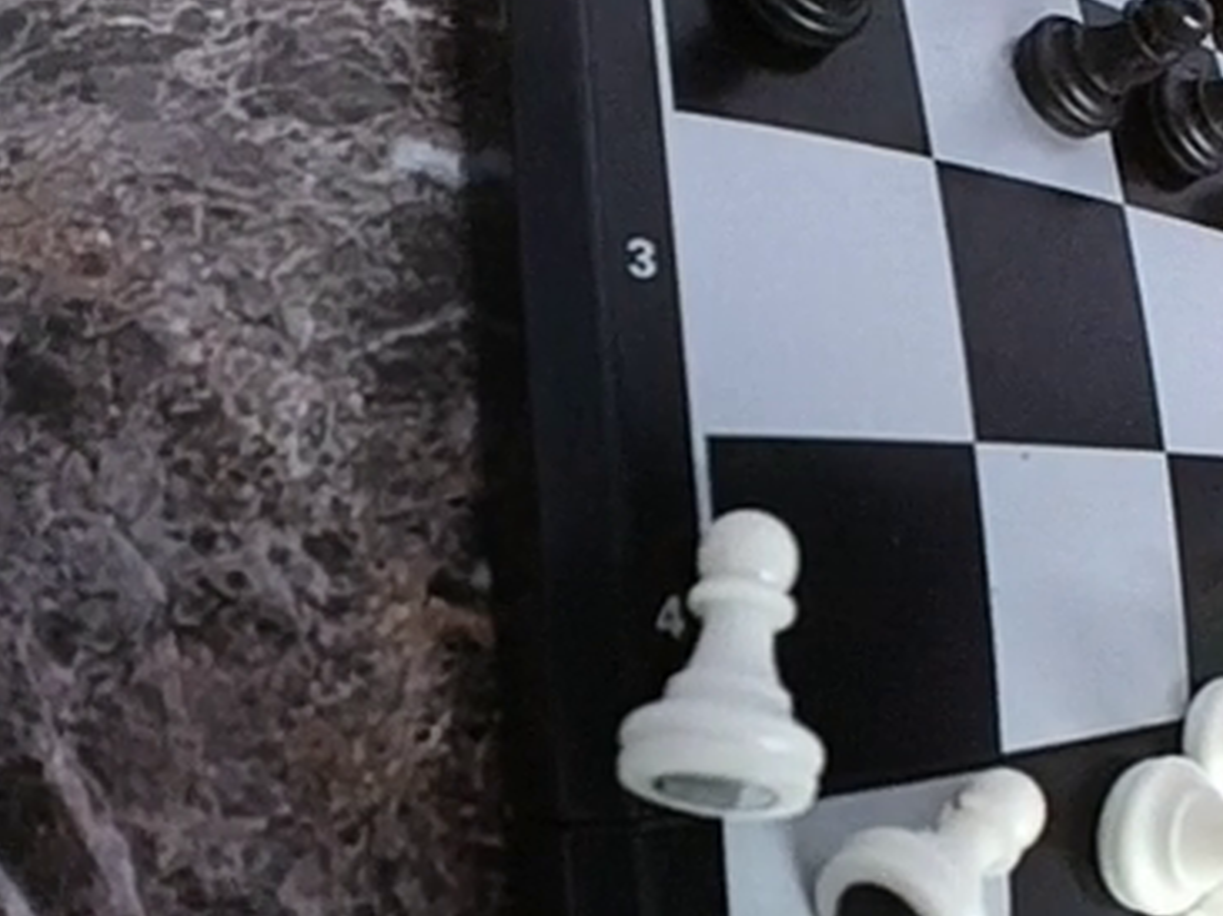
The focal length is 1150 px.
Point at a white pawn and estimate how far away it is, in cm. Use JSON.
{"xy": [720, 747], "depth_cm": 8.6}
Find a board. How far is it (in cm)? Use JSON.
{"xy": [1047, 402], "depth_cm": 11.8}
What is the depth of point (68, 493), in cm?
9.2
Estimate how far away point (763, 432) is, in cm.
10.2
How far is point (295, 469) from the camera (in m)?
0.101
